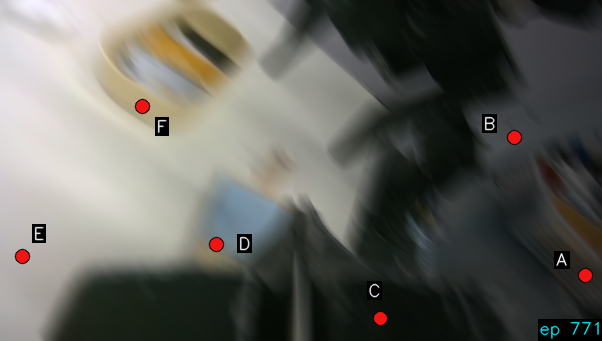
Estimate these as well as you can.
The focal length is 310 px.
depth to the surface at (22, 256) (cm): 20.6
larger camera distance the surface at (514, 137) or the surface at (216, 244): surface at (514, 137)
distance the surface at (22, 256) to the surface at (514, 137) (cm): 47.8
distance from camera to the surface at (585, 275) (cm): 61.5
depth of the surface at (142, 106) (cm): 29.3
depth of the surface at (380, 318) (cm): 3.0
